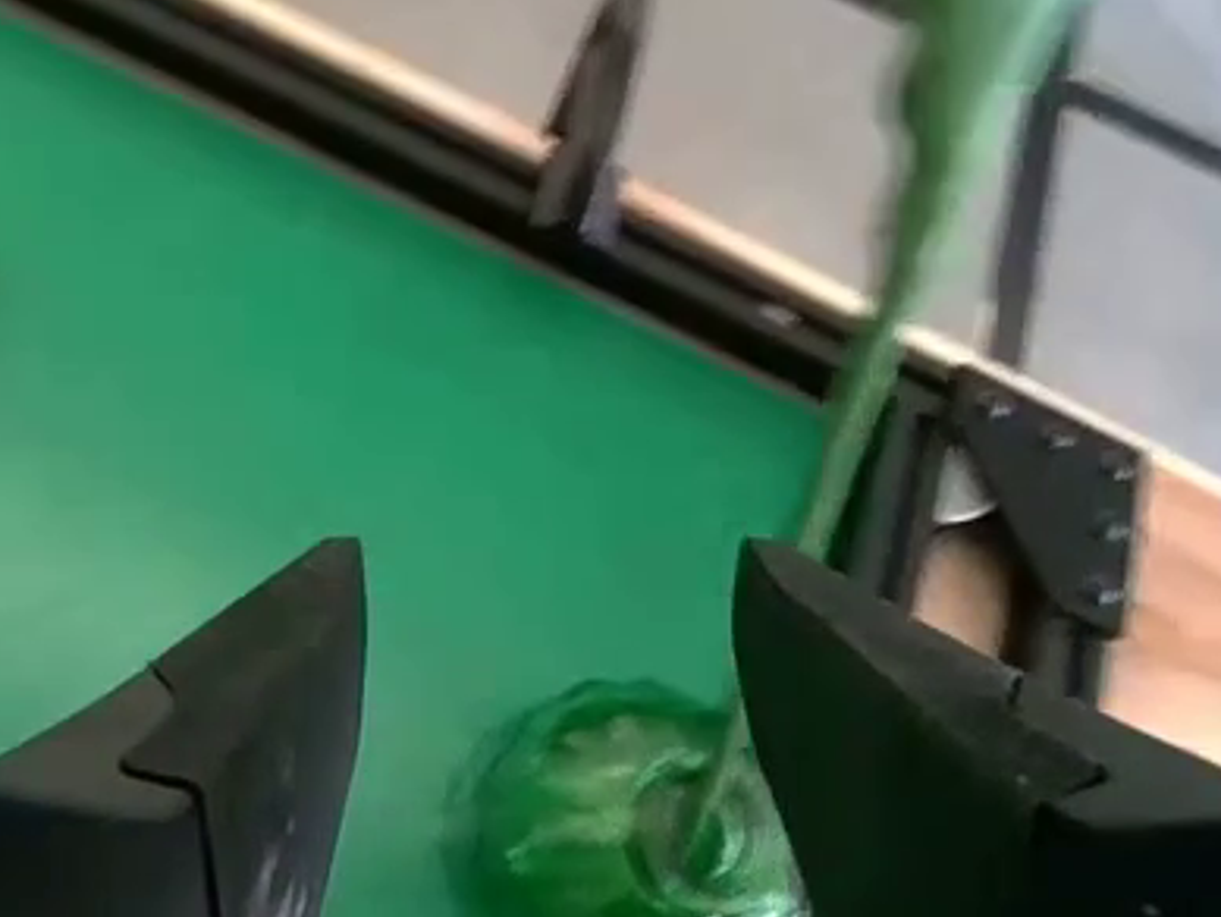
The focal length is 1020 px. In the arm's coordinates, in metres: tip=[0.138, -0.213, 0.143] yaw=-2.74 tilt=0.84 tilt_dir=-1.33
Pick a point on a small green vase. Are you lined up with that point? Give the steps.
Small green vase: pixel (619, 824)
Going straight down, the gripper lands at: (394, 772)
Error right in the image ≈ 0.046 m
Error up in the image ≈ -0.012 m
Image right, in the arm's axes = (cos(yaw), sin(yaw)) = (cos(-2.74), sin(-2.74)) = (-0.920, -0.391)
Image up, in the arm's axes = (-sin(yaw), cos(yaw)) = (0.391, -0.920)
Move = error right · image right + error up · image up = 0.046 · (-0.920, -0.391) + (-0.012) · (0.391, -0.920) = (-0.047, -0.007) m
New position = tip + move = (0.138, -0.213) + (-0.047, -0.007) = (0.091, -0.220) m
Distance to move = √((-0.047)² + (-0.007)²) = 0.048 m
Lined up (within 0.02 m)? 0.048 ≥ 0.02, so no
